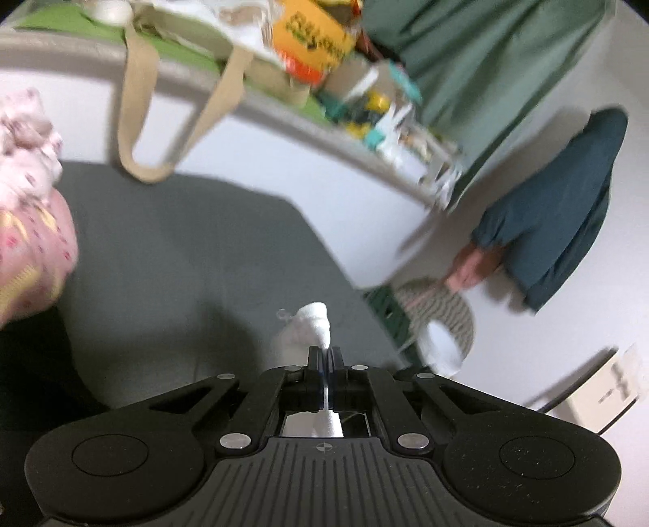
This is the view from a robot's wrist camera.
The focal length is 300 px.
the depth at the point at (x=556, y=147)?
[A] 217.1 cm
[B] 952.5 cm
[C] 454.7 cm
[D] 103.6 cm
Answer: D
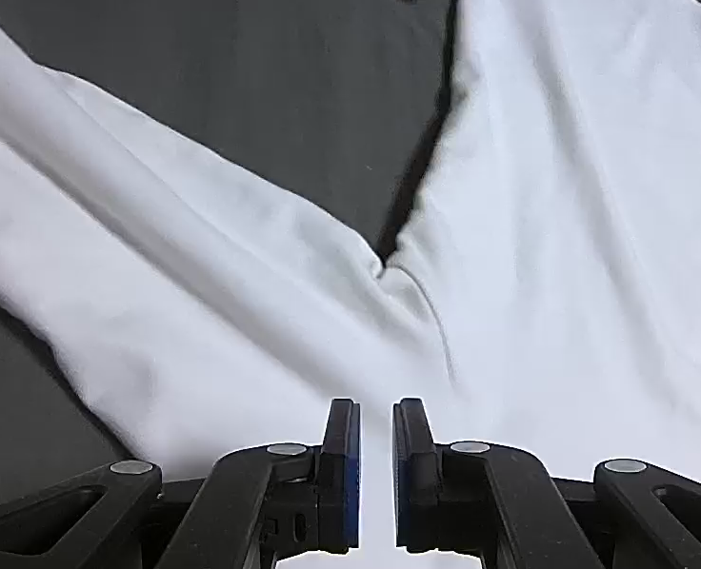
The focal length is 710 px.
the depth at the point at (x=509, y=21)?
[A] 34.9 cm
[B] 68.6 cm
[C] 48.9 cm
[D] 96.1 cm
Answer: A
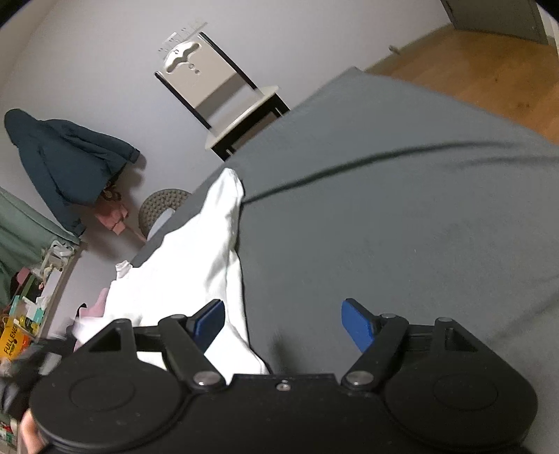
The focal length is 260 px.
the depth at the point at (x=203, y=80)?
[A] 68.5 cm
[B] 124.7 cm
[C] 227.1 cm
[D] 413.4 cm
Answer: B
